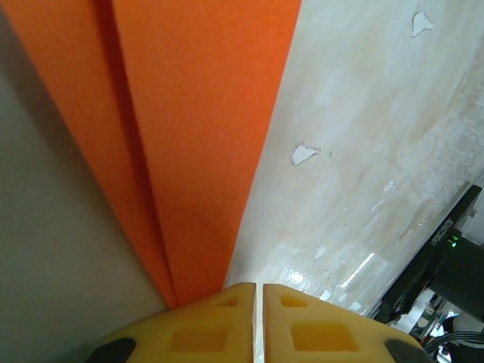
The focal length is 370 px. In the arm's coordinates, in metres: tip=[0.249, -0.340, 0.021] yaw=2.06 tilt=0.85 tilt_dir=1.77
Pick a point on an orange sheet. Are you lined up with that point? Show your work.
Orange sheet: at (207, 10)
Going straight down, the gripper lands at: (243, 288)
Error right in the picture ≈ -0.008 m
Error up in the picture ≈ 0.072 m
Picture right, in the arm's axes = (cos(yaw), sin(yaw)) = (cos(2.06), sin(2.06)) = (-0.470, 0.883)
Picture up, in the arm's axes = (-sin(yaw), cos(yaw)) = (-0.883, -0.470)
Move = error right * picture right + error up * picture up = -0.008 * (-0.470, 0.883) + 0.072 * (-0.883, -0.470) = (-0.060, -0.041) m
New position = tip + move = (0.249, -0.340) + (-0.060, -0.041) = (0.189, -0.381) m
Distance to move = sqrt((-0.060)^2 + (-0.041)^2) = 0.073 m
Lined up (within 0.02 m)? 0.073 >= 0.02, so no
